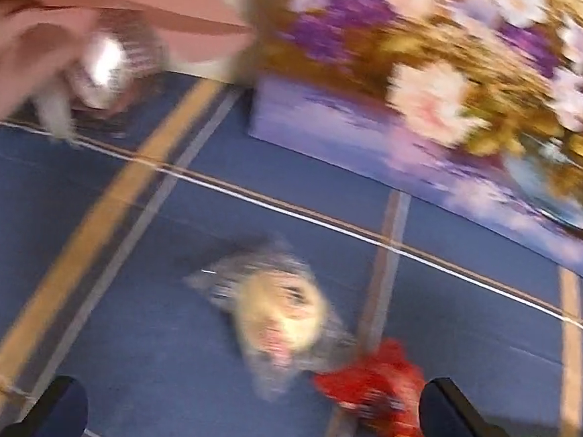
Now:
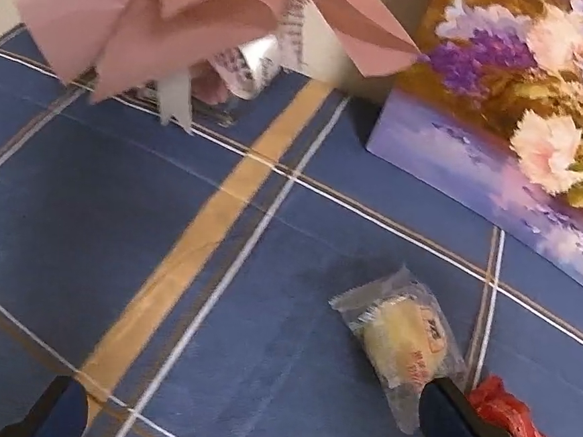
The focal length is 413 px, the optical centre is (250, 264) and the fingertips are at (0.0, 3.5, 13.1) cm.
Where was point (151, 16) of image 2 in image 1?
[14, 53]
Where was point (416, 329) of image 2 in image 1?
[272, 297]
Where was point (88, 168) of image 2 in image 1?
out of view
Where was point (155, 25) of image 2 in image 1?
[18, 60]
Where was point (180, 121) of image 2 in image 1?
[67, 139]
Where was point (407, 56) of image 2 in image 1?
[241, 38]
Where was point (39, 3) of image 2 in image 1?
out of view
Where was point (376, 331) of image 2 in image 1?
[236, 304]
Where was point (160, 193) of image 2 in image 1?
[53, 206]
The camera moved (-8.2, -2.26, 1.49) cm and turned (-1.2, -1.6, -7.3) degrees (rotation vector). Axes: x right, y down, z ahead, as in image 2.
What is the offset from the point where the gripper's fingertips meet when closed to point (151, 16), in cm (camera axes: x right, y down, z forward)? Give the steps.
Same point in image 1: (14, 53)
Lens distortion: too large to triangulate
Depth by eye ≈ 23.2 cm
Right of the camera ≈ -6.5 cm
Down from the camera ≈ -16.4 cm
Offset = (right, down, depth) - fingertips = (-6.5, -16.4, 23.2) - (0.0, 3.5, 13.1) = (-6.5, -19.9, 10.1) cm
If I closed now, would that point be between the fingertips? no
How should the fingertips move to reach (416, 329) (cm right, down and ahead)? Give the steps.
Same point in image 1: (272, 297)
Lens distortion: too large to triangulate
Depth by eye ≈ 23.3 cm
Right of the camera ≈ 10.0 cm
Down from the camera ≈ 3.9 cm
Offset = (right, down, depth) - fingertips = (10.0, 3.9, 23.3) - (0.0, 3.5, 13.1) = (10.0, 0.4, 10.2) cm
If I closed now, would that point be between the fingertips? no
